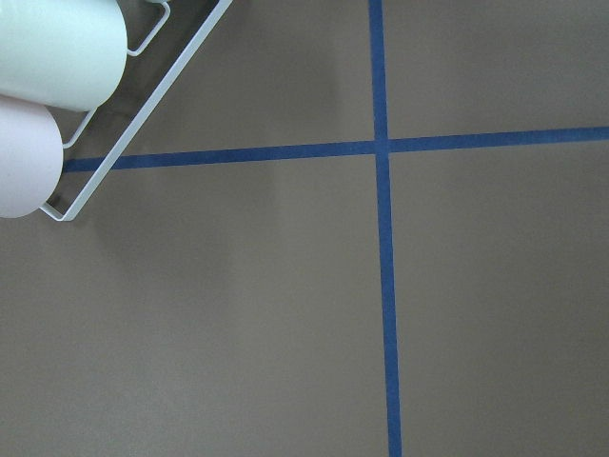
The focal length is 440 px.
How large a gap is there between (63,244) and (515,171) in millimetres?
350

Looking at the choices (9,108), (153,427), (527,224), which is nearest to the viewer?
(9,108)

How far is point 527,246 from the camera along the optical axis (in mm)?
327

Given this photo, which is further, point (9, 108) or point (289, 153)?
point (289, 153)

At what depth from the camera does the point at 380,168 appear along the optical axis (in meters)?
0.331

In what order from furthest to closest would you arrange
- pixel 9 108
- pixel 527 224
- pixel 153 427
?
pixel 153 427 > pixel 527 224 > pixel 9 108

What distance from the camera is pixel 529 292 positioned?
0.329m

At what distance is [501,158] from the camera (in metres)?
0.325

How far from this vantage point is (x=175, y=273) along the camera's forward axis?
0.344 metres

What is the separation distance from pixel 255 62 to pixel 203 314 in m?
0.197

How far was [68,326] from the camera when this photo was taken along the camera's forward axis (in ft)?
1.152

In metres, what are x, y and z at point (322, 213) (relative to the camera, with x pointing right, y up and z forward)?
(0.013, 0.013, 0.335)

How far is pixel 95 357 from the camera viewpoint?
0.351 m

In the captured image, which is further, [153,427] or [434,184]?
[153,427]

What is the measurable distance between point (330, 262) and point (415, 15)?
0.630 ft

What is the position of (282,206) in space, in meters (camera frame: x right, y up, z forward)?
(-0.017, 0.019, 0.337)

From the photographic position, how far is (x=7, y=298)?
0.353 meters

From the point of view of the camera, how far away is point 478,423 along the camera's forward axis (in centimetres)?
33.6

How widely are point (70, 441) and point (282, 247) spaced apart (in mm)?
233

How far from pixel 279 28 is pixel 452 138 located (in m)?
0.153

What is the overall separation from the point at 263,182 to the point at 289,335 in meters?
0.119

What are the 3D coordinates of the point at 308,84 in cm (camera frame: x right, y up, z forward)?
(0.3, 11.0, 33.1)

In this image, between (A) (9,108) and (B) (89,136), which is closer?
(A) (9,108)
